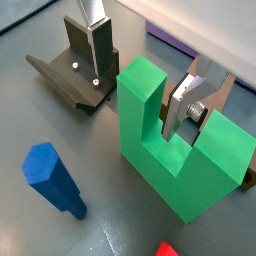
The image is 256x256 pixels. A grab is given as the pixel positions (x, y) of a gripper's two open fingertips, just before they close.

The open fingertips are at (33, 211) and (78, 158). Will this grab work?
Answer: Yes

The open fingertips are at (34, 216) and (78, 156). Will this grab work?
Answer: Yes

